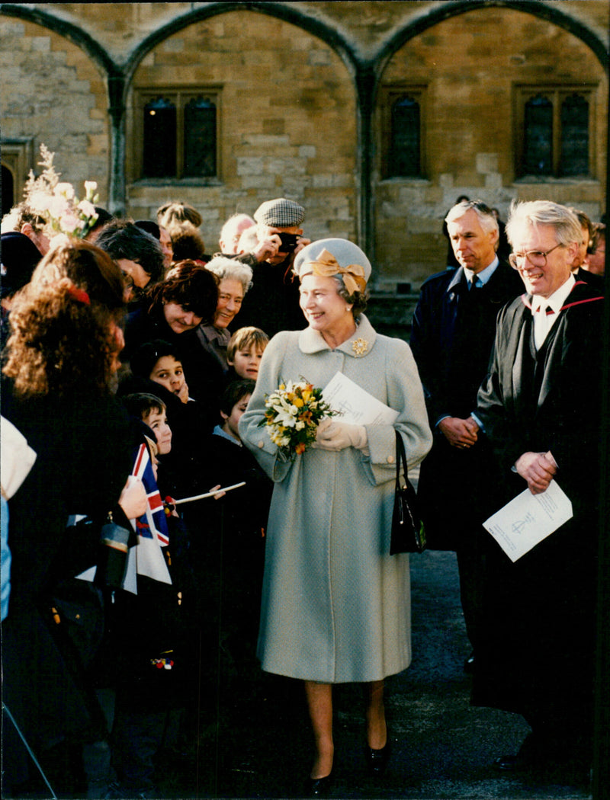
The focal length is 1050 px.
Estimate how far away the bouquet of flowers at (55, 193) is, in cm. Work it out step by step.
Edges: (51, 151), (51, 244)
True size ≈ 33.1 cm
Apparent size = 244 - 151 = 93 px
Distance = focal length × true size / apparent size = 1050 × 33.1 / 93 = 373.7 cm
